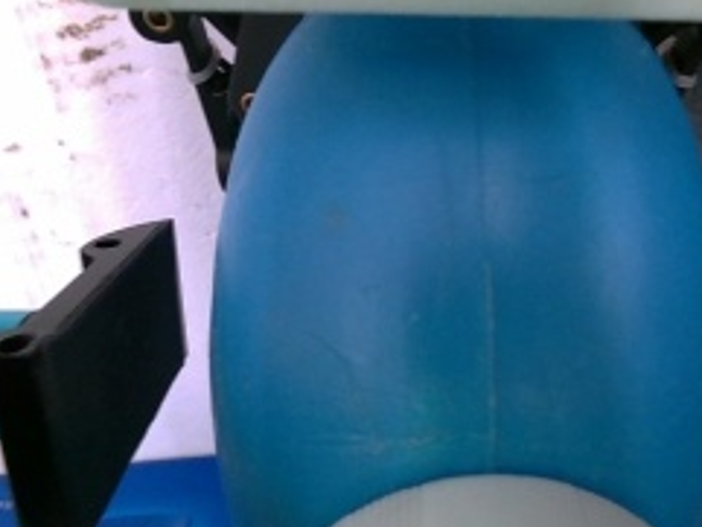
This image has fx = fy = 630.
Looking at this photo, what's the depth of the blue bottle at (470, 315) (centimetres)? 6.2 cm.
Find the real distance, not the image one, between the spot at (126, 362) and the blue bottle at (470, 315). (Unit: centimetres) 5.4 cm.
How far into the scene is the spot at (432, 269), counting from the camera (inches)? 2.4 in.
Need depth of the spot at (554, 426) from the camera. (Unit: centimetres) 6.2 cm.
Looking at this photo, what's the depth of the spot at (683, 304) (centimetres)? 6.4 cm.
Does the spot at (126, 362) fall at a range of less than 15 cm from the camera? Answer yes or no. Yes.
